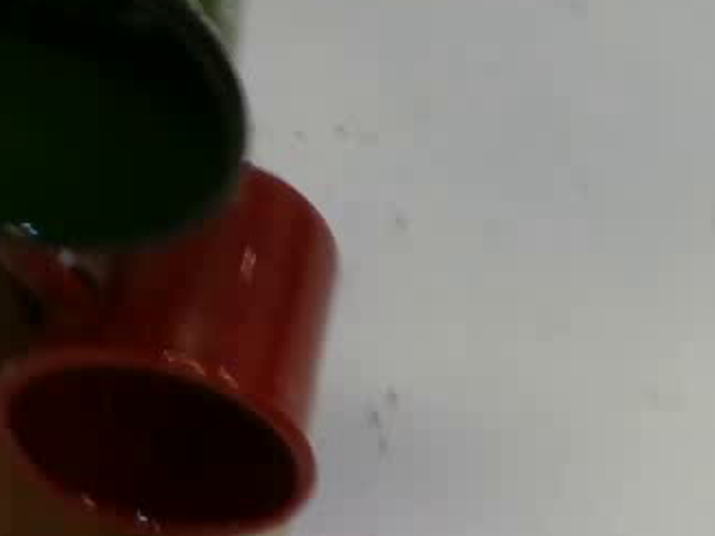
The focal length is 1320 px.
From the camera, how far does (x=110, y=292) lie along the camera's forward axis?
389 mm

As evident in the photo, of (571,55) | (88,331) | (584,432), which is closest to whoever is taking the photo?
(88,331)

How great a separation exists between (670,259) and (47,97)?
0.972 feet

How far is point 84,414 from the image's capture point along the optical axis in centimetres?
43.9

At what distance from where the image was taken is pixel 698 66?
1.941 ft

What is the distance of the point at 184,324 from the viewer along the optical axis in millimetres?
377

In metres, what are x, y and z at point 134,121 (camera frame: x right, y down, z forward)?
(-0.051, -0.034, 0.312)

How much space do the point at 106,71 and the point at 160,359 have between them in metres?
0.091

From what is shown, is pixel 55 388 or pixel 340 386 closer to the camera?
pixel 55 388

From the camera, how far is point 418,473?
0.485 meters

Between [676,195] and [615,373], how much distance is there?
3.61 inches

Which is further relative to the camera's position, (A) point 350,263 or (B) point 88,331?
(A) point 350,263

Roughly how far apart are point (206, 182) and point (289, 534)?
20.6 centimetres

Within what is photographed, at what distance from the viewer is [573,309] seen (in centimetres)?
52.1

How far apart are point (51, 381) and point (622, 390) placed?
0.698 ft

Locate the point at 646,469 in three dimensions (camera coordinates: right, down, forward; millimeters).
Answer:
(106, 74, 477)

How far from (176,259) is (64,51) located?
0.100 metres

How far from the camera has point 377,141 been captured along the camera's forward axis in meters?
0.583

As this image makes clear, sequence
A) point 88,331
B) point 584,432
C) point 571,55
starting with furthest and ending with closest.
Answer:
point 571,55 > point 584,432 > point 88,331

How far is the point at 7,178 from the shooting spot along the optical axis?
0.319 meters

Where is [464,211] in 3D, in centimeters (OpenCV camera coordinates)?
(4.5, -2.4, 55.6)

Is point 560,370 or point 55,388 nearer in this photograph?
point 55,388

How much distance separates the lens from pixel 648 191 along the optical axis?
1.815ft
